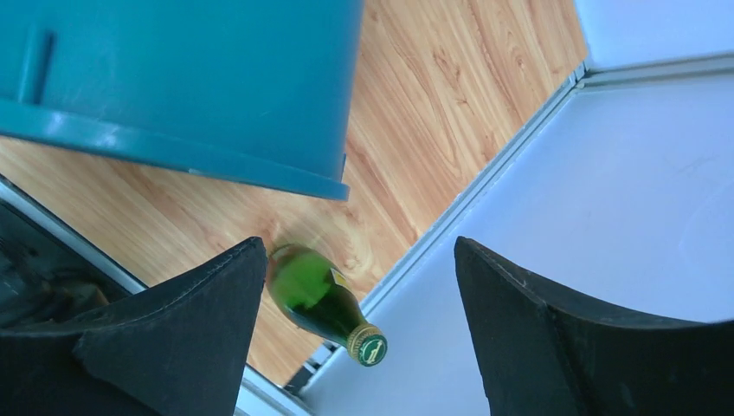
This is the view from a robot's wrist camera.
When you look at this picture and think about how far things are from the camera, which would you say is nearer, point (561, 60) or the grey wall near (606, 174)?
grey wall near (606, 174)
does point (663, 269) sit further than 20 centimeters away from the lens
yes
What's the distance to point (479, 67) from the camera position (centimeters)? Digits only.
51.3
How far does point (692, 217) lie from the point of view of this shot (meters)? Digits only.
0.395
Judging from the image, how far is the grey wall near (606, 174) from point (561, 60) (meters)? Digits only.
0.212
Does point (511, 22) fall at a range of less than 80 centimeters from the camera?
yes
